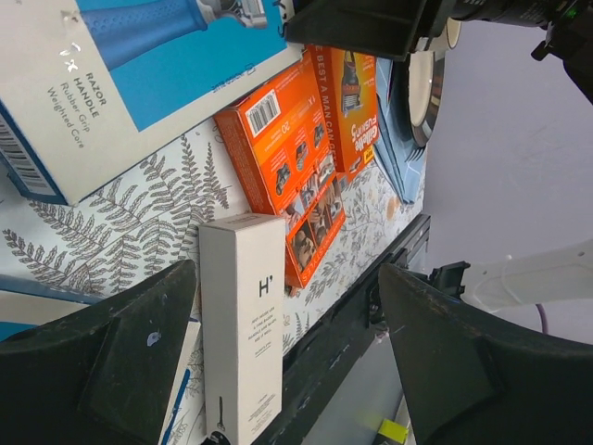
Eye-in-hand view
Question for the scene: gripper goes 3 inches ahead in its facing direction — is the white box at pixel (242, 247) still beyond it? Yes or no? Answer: no
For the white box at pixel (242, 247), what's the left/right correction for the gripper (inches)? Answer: left 1.1 inches
